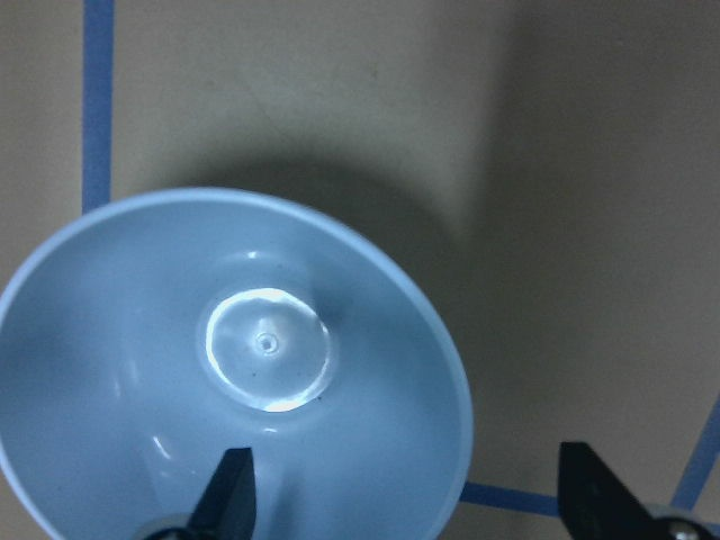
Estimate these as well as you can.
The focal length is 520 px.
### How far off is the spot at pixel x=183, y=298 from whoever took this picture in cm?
~18.2 centimetres

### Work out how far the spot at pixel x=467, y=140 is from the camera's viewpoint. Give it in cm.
~17.5 centimetres

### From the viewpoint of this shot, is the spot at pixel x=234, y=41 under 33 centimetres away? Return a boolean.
True

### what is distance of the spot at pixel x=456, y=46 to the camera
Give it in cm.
~16.6 centimetres

